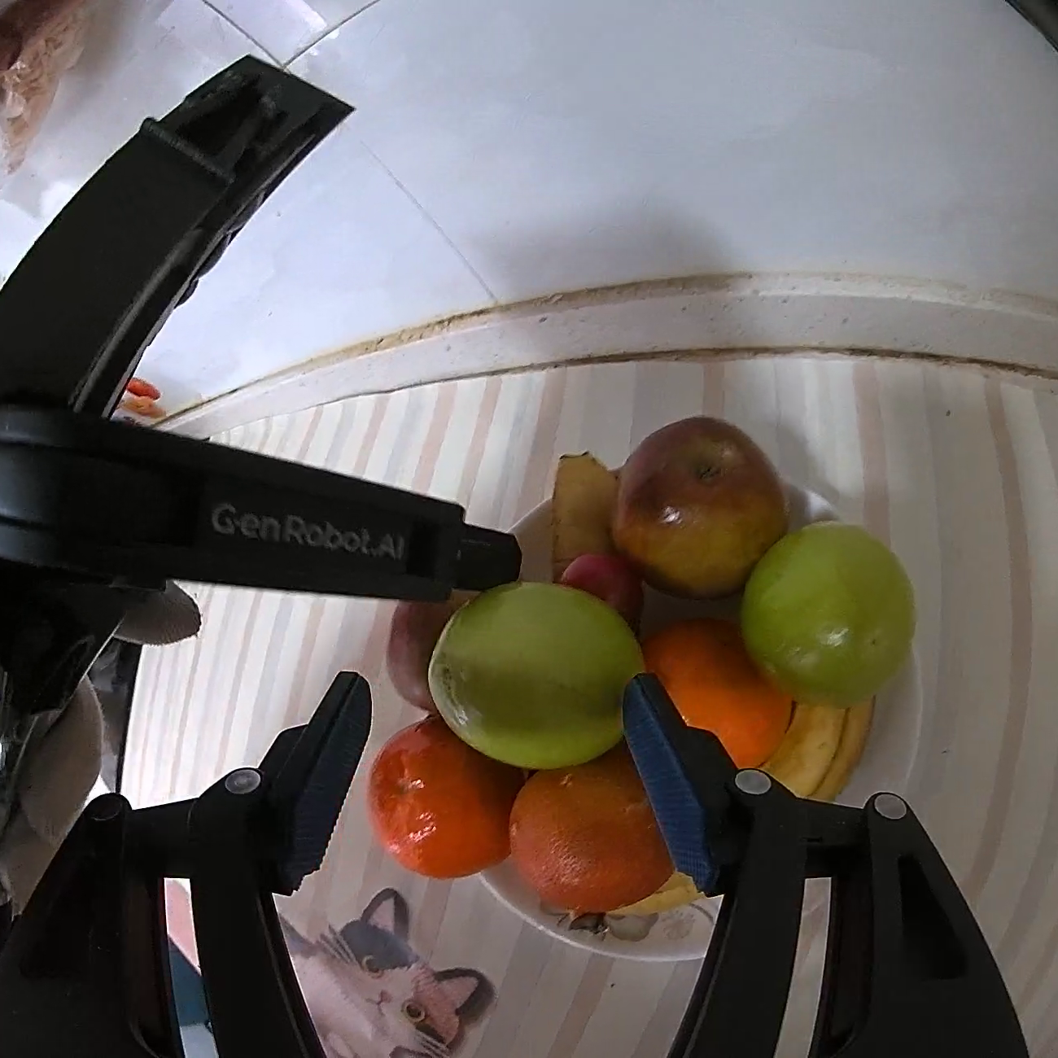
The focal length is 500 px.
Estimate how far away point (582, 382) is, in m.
0.28
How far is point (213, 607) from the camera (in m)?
0.40
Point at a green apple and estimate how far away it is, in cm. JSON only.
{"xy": [531, 666], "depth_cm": 12.1}
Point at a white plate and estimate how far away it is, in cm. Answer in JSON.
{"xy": [676, 934], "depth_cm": 14.2}
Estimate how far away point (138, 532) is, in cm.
5.2
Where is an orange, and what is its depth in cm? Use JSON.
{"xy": [703, 666], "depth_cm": 14.6}
